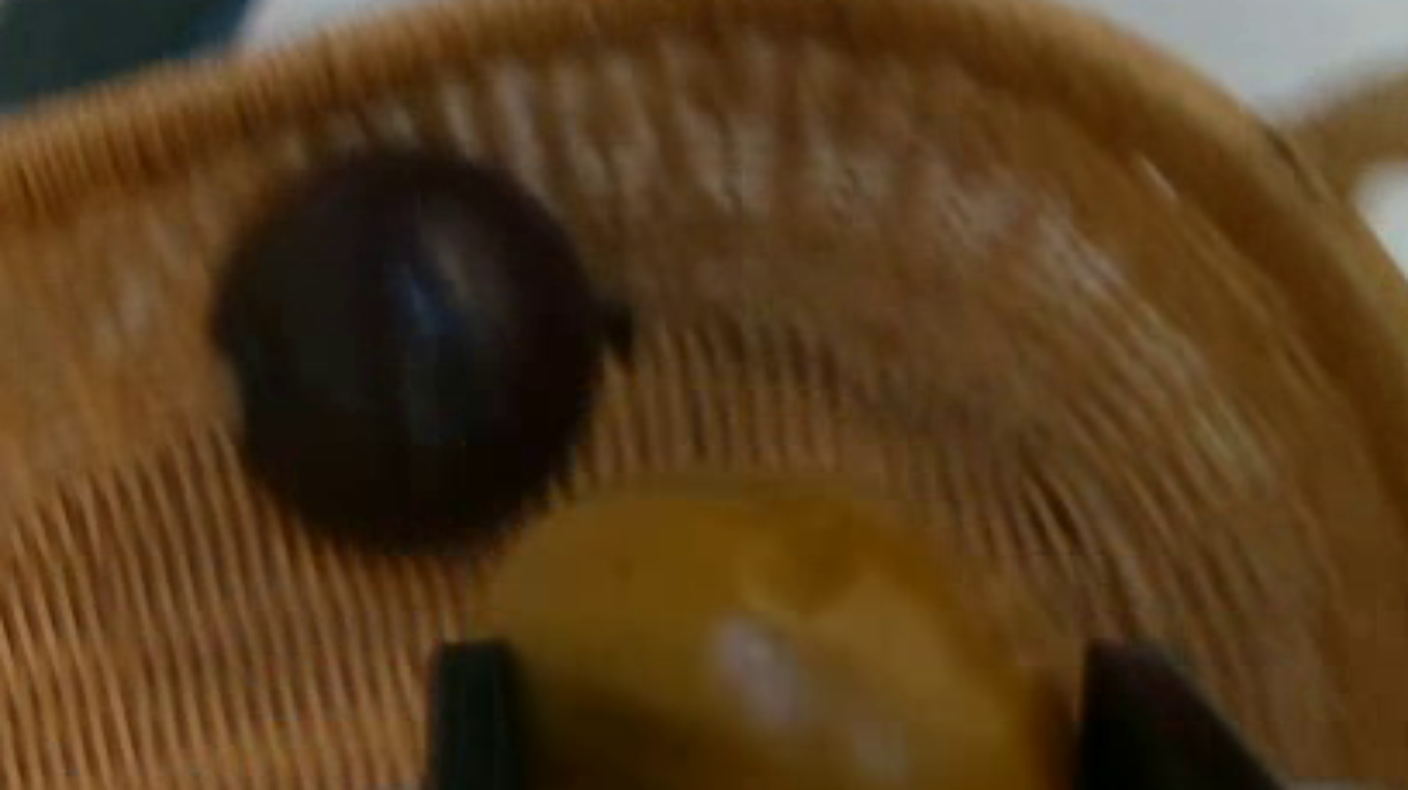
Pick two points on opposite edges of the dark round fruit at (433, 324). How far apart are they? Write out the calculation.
True size ~ 7.2 cm
Endpoints: (255, 477), (554, 221)
Size in pixels = sqrt((554 - 255)**2 + (477 - 221)**2) = 394 px
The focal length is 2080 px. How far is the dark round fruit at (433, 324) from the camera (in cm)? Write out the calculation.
Distance from the camera = focal length * true size / size in pixels = 2080 * 7.2 / 394 = 38.0 cm
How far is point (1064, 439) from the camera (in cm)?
39.2
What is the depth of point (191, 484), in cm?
44.1
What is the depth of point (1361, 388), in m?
0.329
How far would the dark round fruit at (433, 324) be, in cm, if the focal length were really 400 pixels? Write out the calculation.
Distance from the camera = focal length * true size / size in pixels = 400 * 7.2 / 394 = 7.3 cm
